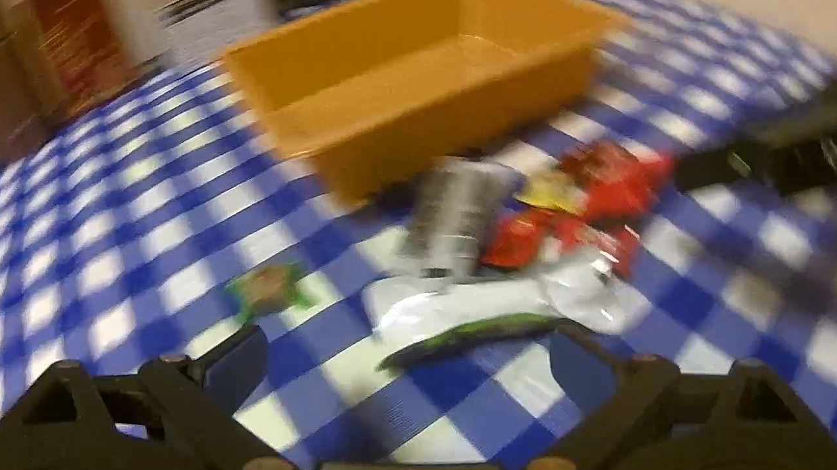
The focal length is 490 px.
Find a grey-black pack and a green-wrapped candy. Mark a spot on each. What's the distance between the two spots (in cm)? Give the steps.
Grey-black pack: pixel (457, 208), depth ≈ 25.4 cm
Green-wrapped candy: pixel (268, 290), depth ≈ 23.7 cm
Difference across the image ≈ 10.5 cm
Depth difference = 25.4 − 23.7 = 1.7 cm
Straight-line distance = √(difference across the image² + depth difference²) = √(10.5² + 1.7²) = 10.6 cm
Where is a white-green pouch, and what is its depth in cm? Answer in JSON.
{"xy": [476, 315], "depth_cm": 20.2}
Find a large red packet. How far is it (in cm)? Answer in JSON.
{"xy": [612, 179], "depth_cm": 24.9}
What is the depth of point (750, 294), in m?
0.201
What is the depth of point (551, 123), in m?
0.334
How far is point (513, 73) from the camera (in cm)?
27.3
